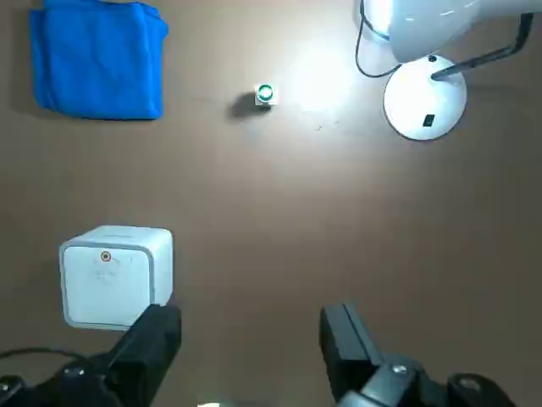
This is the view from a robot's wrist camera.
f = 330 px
Query: How far are pixel (157, 158) and pixel (230, 364) from each other (inches)?
Result: roughly 17.4 in
Query: Could you work out the distance between pixel (47, 138) and pixel (528, 229) (inches)?
Result: roughly 35.4 in
Query: How far into the scene is pixel (58, 224), counting from the camera (inches)?
Result: roughly 24.2 in
Query: For the log: distance between pixel (58, 224) and pixel (401, 315) (inches)?
Result: roughly 27.3 in
Query: Pixel (401, 315): more than 10 in from the lens or not?
Result: yes
Query: Which sits further from the lens, pixel (47, 138) or pixel (230, 364)?
Result: pixel (230, 364)
